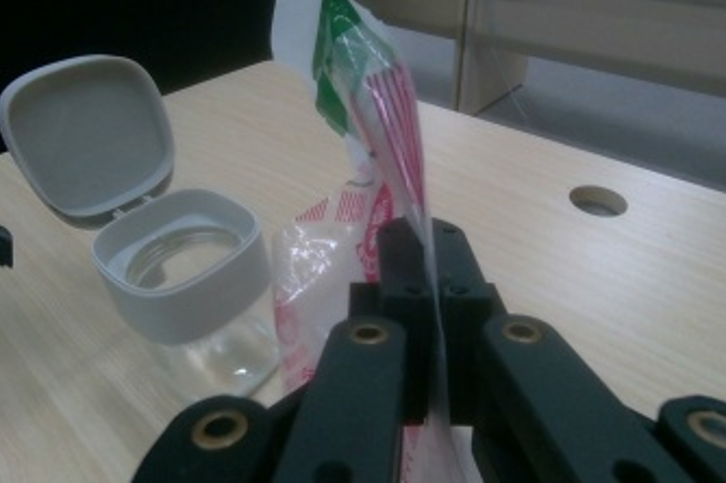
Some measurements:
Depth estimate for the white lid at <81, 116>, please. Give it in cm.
23.0 centimeters.
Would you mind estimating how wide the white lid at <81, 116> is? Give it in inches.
3.0 inches.
